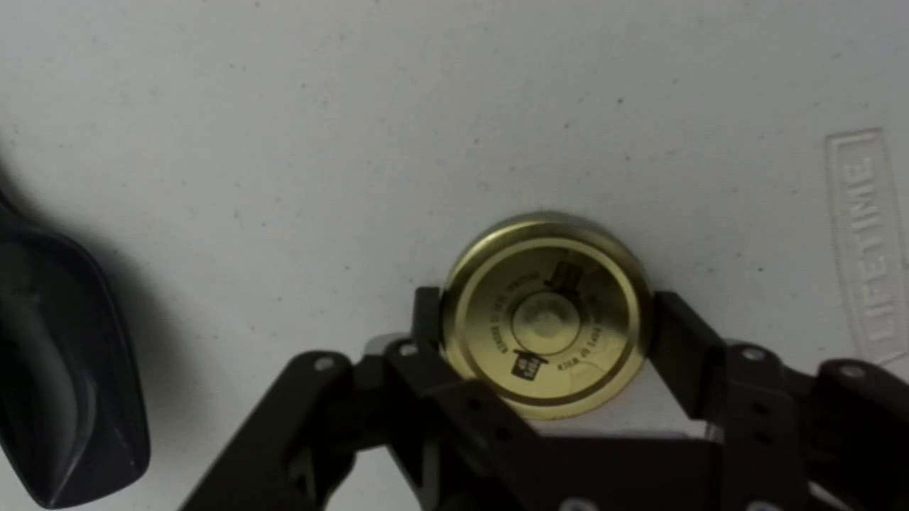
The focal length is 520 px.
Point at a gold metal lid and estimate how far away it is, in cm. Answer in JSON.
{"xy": [547, 380], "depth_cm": 15.8}
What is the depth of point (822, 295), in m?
0.157
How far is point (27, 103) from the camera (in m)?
0.156
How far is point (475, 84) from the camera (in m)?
0.148
